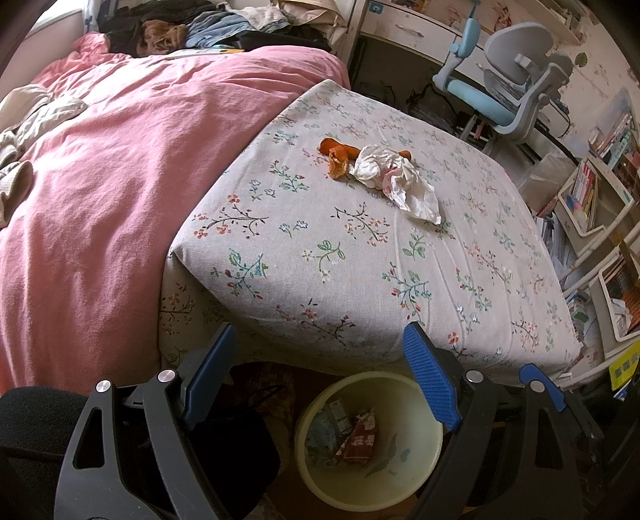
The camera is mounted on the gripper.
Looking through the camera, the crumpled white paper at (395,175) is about 24 centimeters away.
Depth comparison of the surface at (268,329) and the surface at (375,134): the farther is the surface at (375,134).
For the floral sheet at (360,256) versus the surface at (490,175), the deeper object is the surface at (490,175).
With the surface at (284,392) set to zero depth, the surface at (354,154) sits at -16 centimeters.
